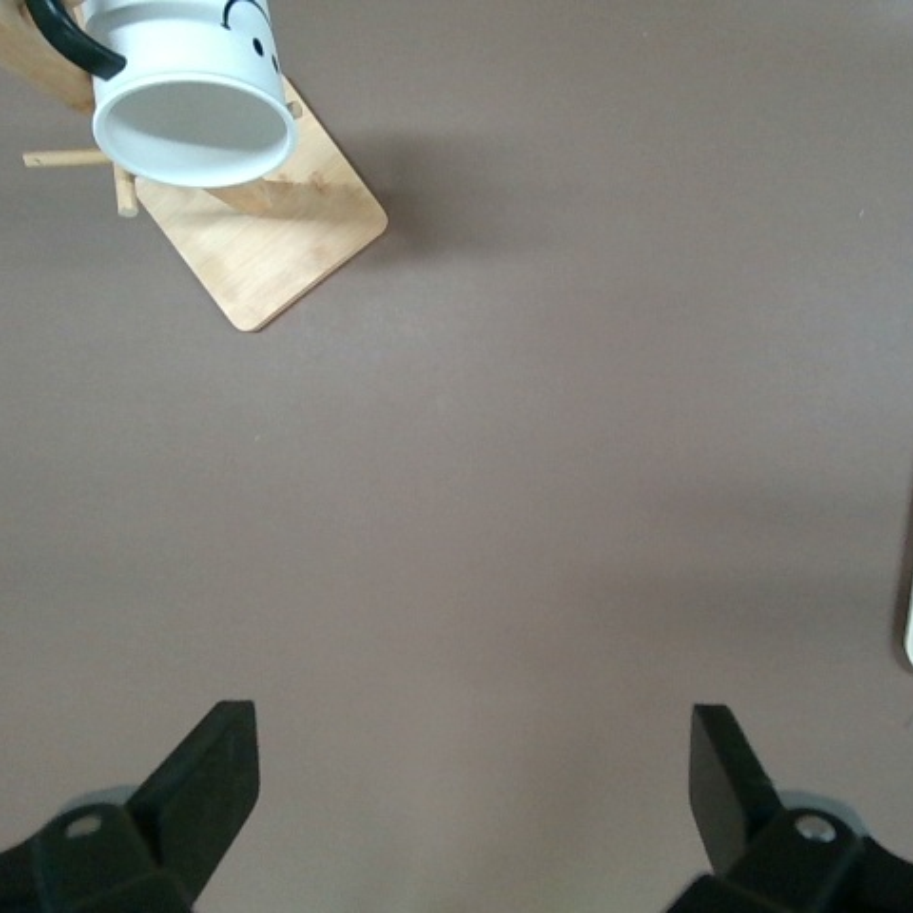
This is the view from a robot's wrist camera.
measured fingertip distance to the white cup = 314 mm.
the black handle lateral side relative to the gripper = Left.
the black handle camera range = 301 mm.
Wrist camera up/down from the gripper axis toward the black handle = Up.
